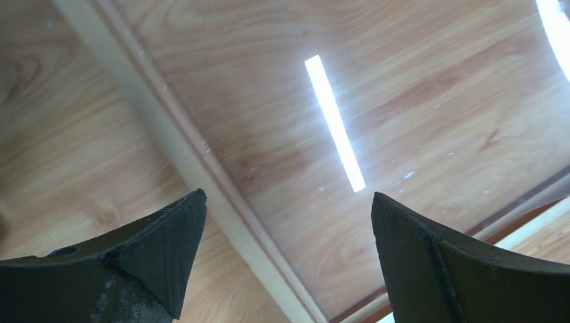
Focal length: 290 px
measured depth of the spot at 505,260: 0.07m
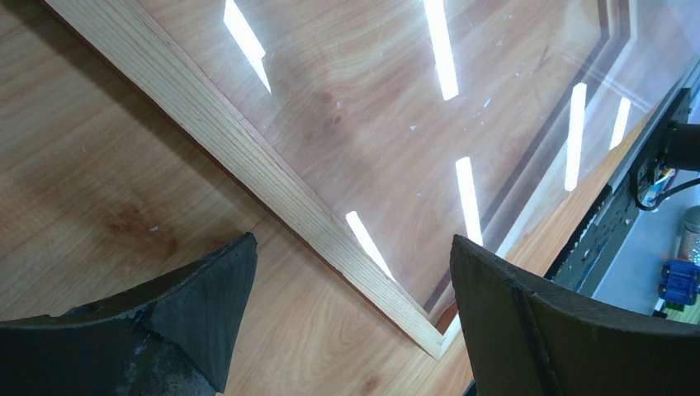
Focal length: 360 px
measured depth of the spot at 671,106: 0.49m
